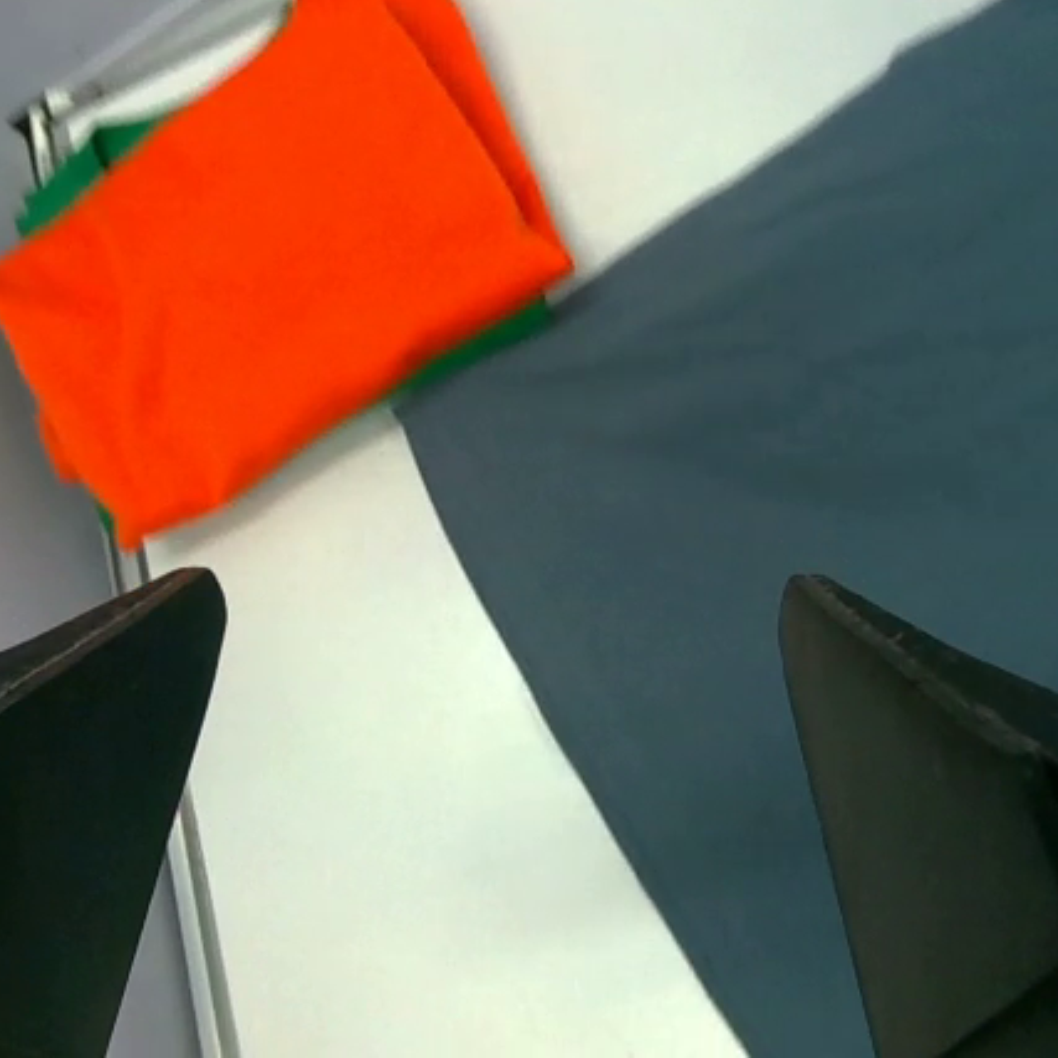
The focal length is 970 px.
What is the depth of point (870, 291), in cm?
41.7
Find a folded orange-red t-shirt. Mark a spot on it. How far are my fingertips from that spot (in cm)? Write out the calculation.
Where the fingertips would meet: pixel (499, 589), depth ≈ 14.9 cm
Folded orange-red t-shirt: pixel (276, 241), depth ≈ 43.7 cm
Forward = object depth − fingertip depth = 43.7 − 14.9 = 28.8 cm
Right of the fingertips ≈ -11.1 cm
Down from the fingertips ≈ -12.4 cm
Distance = √(forward² + right² + down²) = √(28.8² + (-11.1)² + (-12.4)²) = 33.3 cm
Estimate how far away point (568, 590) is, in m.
0.431
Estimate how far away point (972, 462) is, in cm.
39.2
